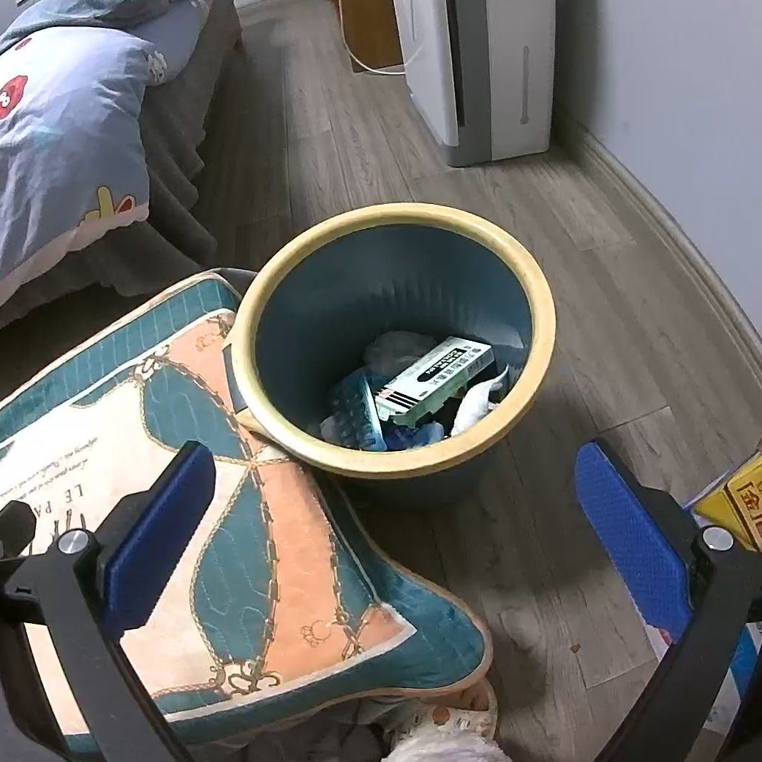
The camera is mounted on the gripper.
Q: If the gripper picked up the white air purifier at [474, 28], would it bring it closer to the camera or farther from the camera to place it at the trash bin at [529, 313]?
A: closer
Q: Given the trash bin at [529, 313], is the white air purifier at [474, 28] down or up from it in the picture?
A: up
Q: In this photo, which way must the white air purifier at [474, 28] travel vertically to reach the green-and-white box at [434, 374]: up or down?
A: down
